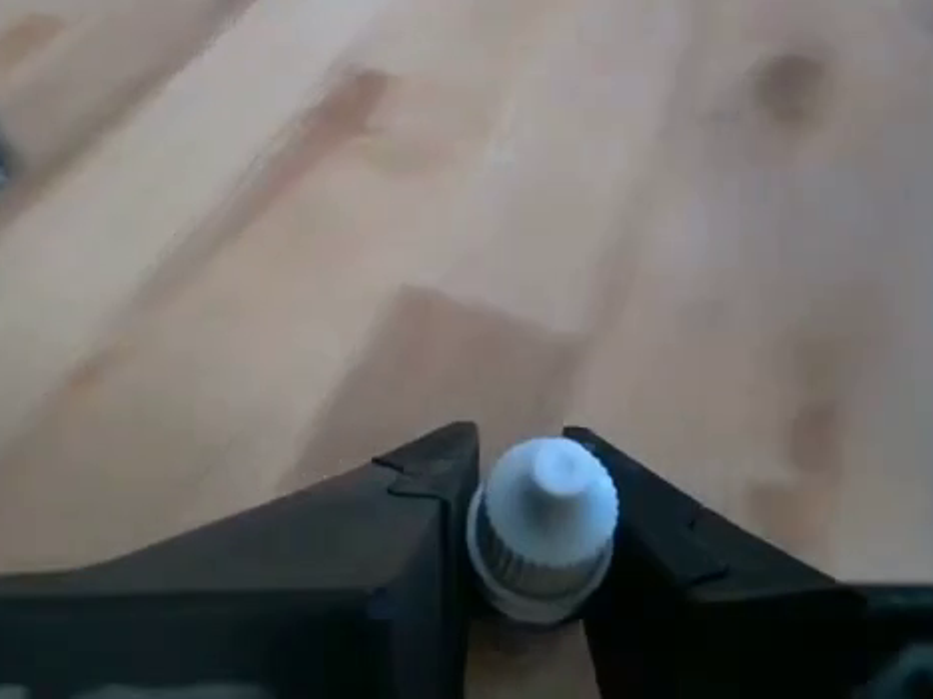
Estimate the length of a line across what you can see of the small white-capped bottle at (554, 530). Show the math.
Actual span ≈ 1.7 cm
Edge pixels: (466, 530), (616, 530)
Span in pixels = 616 − 466 = 150 px
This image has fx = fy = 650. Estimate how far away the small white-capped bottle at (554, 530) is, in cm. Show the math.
Distance = focal length × actual span ÷ span in pixels = 650 × 1.7 ÷ 150 = 7.4 cm
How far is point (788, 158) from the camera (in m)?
0.164
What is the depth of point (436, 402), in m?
0.124
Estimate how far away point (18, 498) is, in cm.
11.3
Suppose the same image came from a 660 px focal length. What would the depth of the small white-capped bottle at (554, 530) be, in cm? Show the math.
Distance = focal length × actual span ÷ span in pixels = 660 × 1.7 ÷ 150 = 7.5 cm
